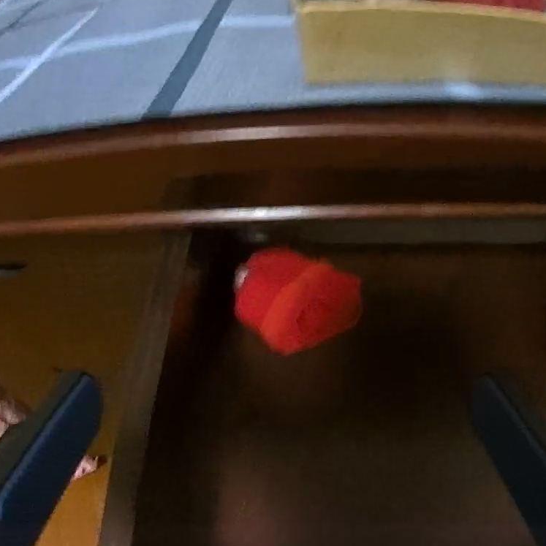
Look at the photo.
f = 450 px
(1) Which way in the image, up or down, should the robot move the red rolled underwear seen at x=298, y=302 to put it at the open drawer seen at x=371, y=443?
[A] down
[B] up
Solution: A
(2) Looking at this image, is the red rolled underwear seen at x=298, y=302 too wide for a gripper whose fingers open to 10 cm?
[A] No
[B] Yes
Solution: A
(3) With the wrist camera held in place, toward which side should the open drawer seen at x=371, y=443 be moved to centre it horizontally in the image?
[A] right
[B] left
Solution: B
